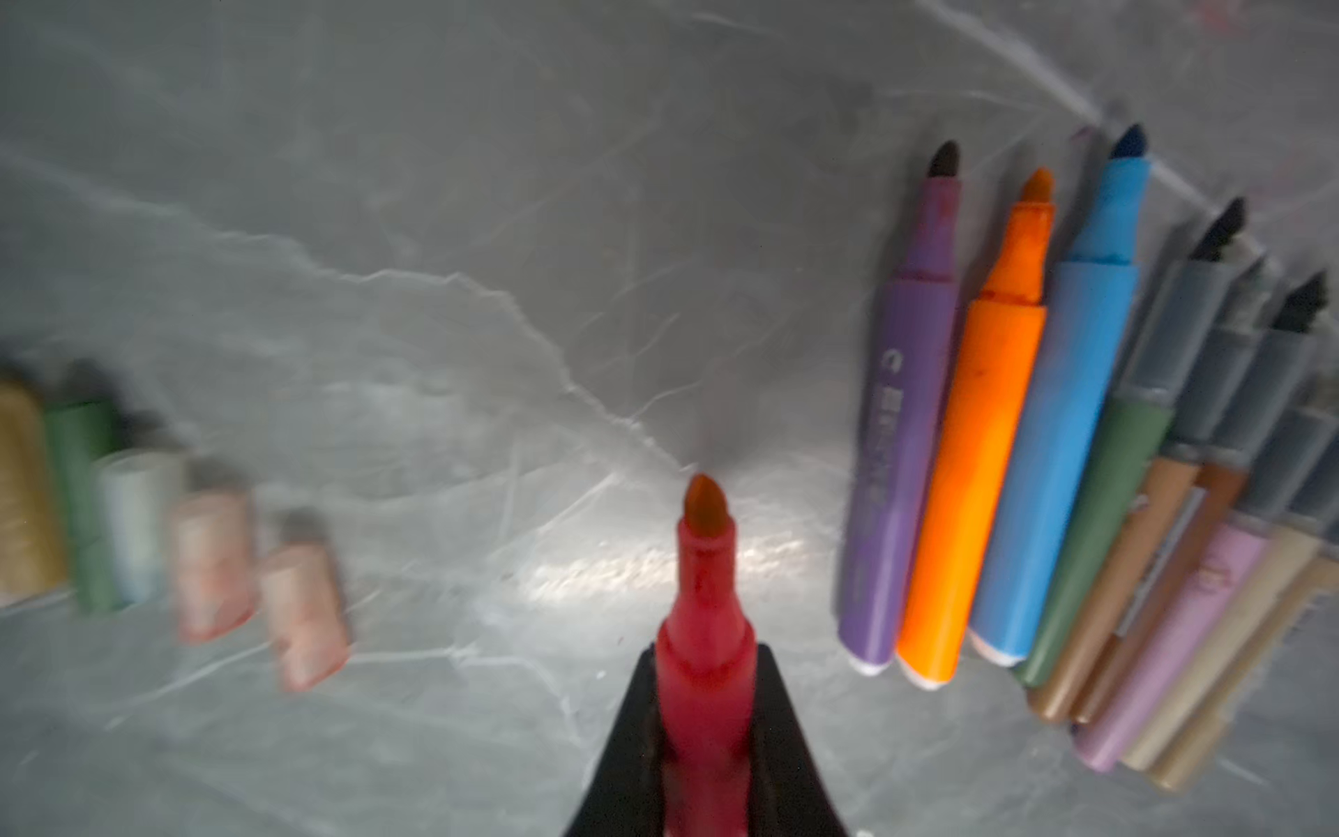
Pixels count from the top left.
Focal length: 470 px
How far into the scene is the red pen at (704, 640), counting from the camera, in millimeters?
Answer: 65 mm.
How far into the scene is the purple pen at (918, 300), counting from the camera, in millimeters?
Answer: 102 mm.
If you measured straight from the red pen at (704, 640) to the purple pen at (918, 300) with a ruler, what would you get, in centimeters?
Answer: 7.9 cm.
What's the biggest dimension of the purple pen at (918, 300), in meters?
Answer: 0.124 m.
